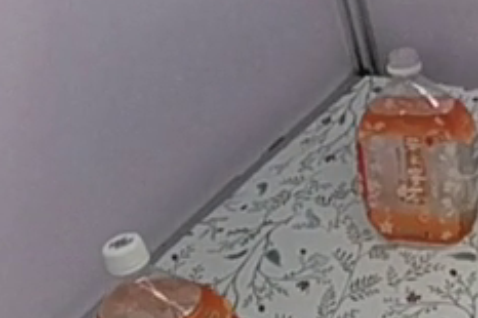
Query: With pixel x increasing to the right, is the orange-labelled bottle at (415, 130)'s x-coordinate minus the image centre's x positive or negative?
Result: positive
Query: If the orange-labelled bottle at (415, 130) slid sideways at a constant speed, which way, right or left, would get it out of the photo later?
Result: left
